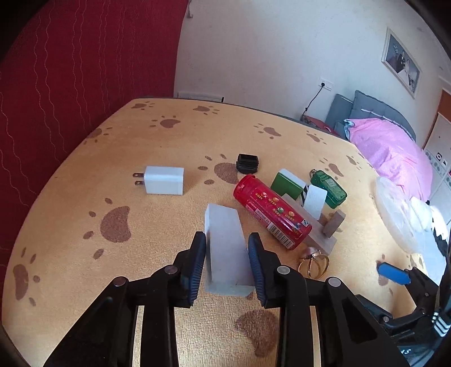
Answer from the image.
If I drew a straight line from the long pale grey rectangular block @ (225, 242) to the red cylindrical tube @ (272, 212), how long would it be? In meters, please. 0.066m or so.
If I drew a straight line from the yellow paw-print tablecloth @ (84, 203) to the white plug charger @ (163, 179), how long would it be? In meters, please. 0.107m or so.
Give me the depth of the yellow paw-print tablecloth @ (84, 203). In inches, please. Close to 6.1in.
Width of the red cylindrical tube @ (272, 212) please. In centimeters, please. Something like 3.1cm.
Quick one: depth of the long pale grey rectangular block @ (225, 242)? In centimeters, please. It's 12.5cm away.
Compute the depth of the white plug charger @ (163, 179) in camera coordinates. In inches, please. Somewhere near 6.8in.
